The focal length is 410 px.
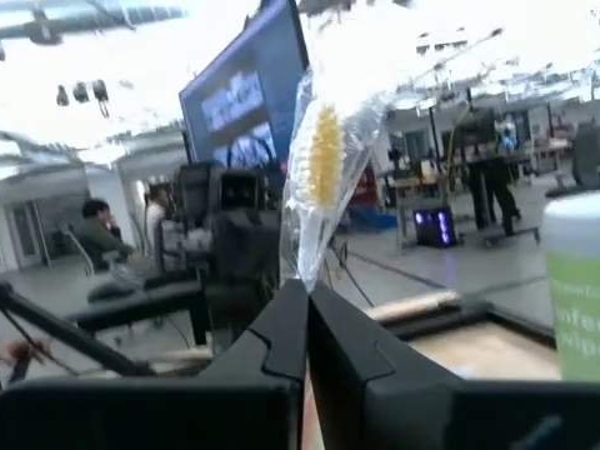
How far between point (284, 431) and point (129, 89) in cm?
517.1

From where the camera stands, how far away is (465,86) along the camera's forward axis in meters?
5.222

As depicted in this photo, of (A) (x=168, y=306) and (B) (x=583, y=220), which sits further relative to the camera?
(A) (x=168, y=306)

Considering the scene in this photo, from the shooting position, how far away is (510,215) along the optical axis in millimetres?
4733

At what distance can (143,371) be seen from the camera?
535 mm

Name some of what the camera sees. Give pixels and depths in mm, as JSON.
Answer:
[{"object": "handle", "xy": [300, 265], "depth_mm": 110}, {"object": "plastic-wrapped toothbrush", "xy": [319, 150], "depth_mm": 113}]

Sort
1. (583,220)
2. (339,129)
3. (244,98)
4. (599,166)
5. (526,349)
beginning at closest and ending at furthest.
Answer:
1. (339,129)
2. (583,220)
3. (526,349)
4. (244,98)
5. (599,166)

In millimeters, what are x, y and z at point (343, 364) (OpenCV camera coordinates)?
(7, 24, 70)

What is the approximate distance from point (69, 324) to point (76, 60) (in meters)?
4.910

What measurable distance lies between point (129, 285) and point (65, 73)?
14.782ft

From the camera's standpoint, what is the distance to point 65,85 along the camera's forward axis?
4.403m

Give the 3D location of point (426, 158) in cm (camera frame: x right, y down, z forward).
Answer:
(160.6, -85.6, 533.9)

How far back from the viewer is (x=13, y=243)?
448.7cm

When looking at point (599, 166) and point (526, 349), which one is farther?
point (599, 166)

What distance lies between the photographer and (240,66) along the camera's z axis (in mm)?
1084

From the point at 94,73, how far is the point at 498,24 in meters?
4.883

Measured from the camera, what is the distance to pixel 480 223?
4.929 meters

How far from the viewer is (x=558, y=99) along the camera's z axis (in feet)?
17.466
